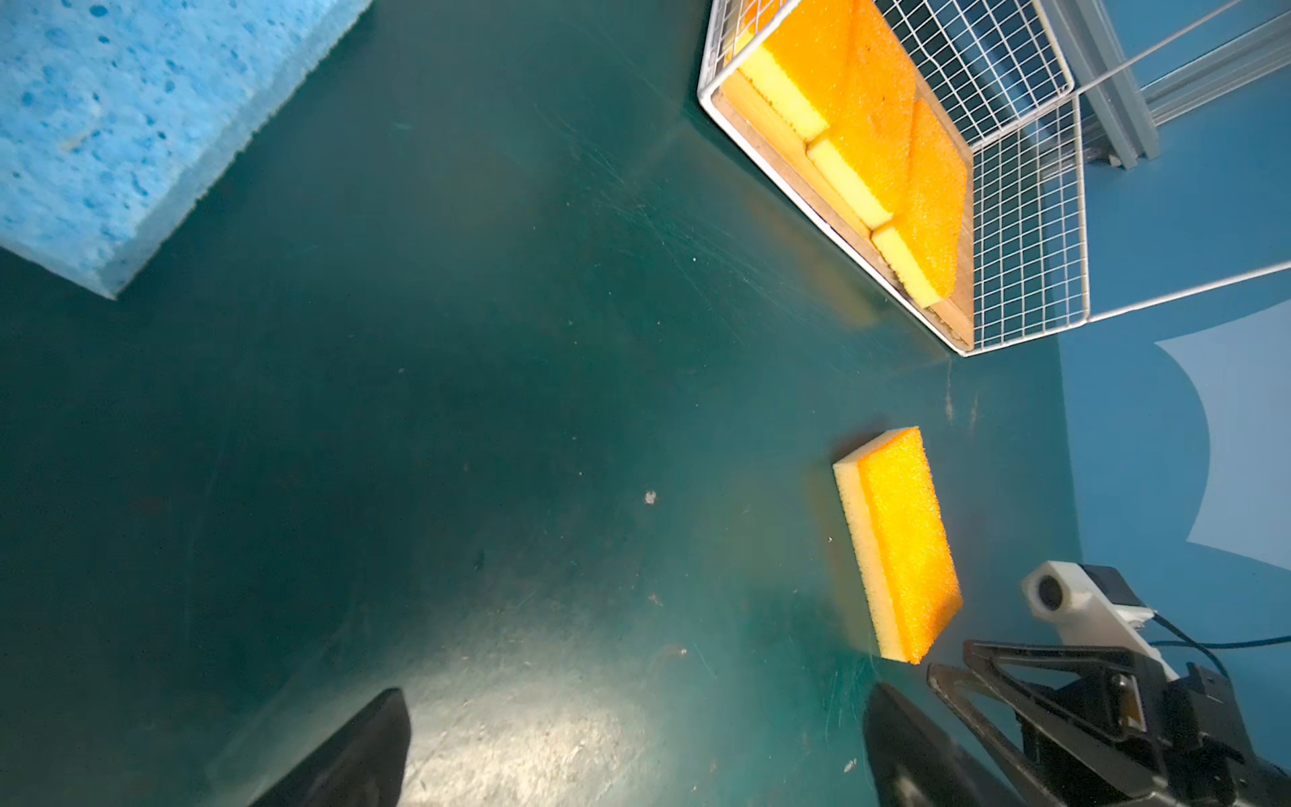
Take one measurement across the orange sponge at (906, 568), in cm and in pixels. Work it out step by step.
Actual size ~ 11.8 cm
Edges: (873, 439), (927, 650)
Apparent size = sqrt((927 - 873)**2 + (650 - 439)**2) = 218 px
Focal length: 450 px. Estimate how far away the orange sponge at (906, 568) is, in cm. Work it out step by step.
Depth = focal length * actual size / apparent size = 450 * 11.8 / 218 = 24.4 cm
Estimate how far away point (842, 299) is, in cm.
28.0
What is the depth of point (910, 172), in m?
0.277
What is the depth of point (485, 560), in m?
0.147
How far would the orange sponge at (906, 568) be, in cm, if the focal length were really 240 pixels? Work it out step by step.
Depth = focal length * actual size / apparent size = 240 * 11.8 / 218 = 13.0 cm
